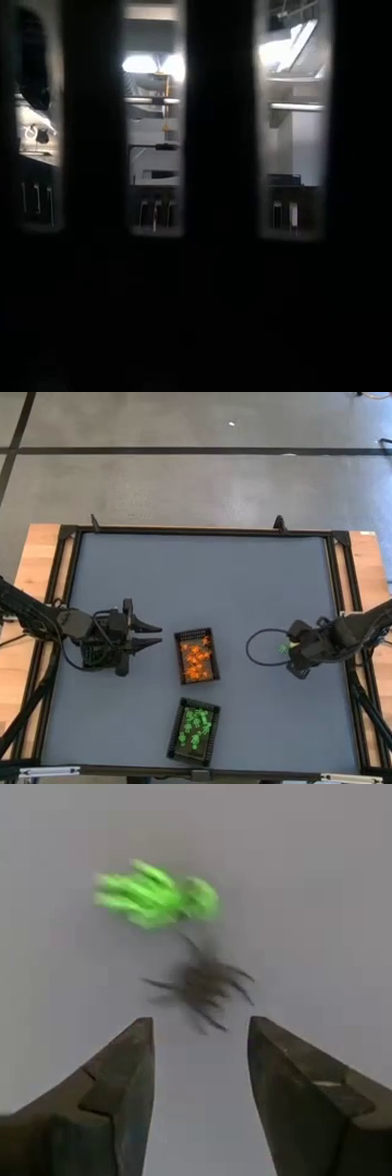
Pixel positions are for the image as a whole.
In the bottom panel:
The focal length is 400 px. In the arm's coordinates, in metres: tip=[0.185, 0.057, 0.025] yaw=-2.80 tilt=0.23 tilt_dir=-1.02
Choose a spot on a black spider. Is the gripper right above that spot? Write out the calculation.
Black spider: at (202, 984)
Spot straight below the gripper: (199, 1009)
Offset right in the picture ≈ 0.001 m
Offset up in the picture ≈ 0.009 m
Picture right, in the arm's axes = (cos(yaw), sin(yaw)) = (cos(-2.80), sin(-2.80)) = (-0.942, -0.335)
Picture up, in the arm's axes = (-sin(yaw), cos(yaw)) = (0.335, -0.942)
Move = offset right × picture right + offset up × picture up = 0.001 × (-0.942, -0.335) + 0.009 × (0.335, -0.942) = (0.002, -0.009) m
Target = tip + move = (0.185, 0.057) + (0.002, -0.009) = (0.187, 0.048) m
Distance to move = √(0.002² + (-0.009)²) = 0.009 m
Lined up (within 0.02 m)? 0.009 < 0.02, so yes
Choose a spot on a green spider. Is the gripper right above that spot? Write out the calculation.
Green spider: at (156, 896)
Spot straight below the gripper: (199, 1009)
Offset right in the picture ≈ -0.014 m
Offset up in the picture ≈ 0.040 m
Picture right, in the arm's axes = (cos(yaw), sin(yaw)) = (cos(-2.80), sin(-2.80)) = (-0.942, -0.335)
Picture up, in the arm's axes = (-sin(yaw), cos(yaw)) = (0.335, -0.942)
Move = offset right × picture right + offset up × picture up = -0.014 × (-0.942, -0.335) + 0.040 × (0.335, -0.942) = (0.027, -0.033) m
Target = tip + move = (0.185, 0.057) + (0.027, -0.033) = (0.212, 0.024) m
Distance to move = √(0.027² + (-0.033)²) = 0.043 m
Lined up (within 0.02 m)? 0.043 ≥ 0.02, so no
